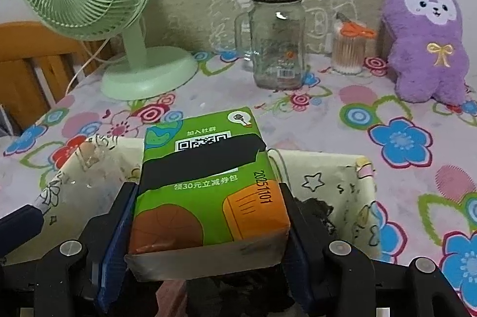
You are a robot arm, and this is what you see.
1. With col = 1 - int(2 * x / width), which index would the purple plush rabbit get, column 0 or column 1?
column 0
2. After spinning the image a full circle, would the purple plush rabbit lie left or right of centre?
right
3. Hooking the cloth at [454, 194] and towing it leftward across the picture would take it which way, toward the centre or away from the centre?
toward the centre
